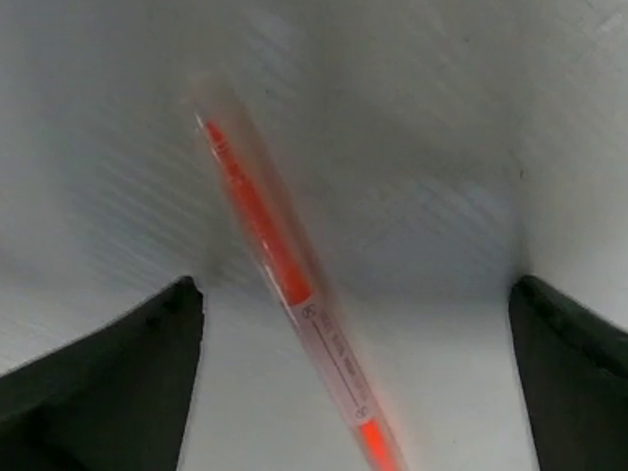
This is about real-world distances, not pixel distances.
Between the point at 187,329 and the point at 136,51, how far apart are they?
0.058 meters

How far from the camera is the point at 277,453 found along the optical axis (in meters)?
0.200

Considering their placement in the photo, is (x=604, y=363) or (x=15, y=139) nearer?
(x=604, y=363)

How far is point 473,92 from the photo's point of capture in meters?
0.110

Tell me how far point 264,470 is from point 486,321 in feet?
0.317

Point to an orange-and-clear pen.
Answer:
(298, 306)

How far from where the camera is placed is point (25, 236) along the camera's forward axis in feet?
0.488

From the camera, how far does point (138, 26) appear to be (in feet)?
0.362

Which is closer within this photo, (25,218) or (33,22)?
(33,22)

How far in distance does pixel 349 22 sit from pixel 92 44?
4.6 cm

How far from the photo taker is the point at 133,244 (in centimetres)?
14.6

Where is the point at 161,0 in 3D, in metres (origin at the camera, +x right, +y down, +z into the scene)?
(-0.025, -0.039, 0.107)

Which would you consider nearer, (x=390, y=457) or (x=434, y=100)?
(x=434, y=100)

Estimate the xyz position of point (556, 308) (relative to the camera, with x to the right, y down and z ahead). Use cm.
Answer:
(4.5, 1.3, 11.6)

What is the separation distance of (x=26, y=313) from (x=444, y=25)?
0.412ft

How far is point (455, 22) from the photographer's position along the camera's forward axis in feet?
0.335

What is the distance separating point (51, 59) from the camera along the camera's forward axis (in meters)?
0.117

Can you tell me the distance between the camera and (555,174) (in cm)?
12.0
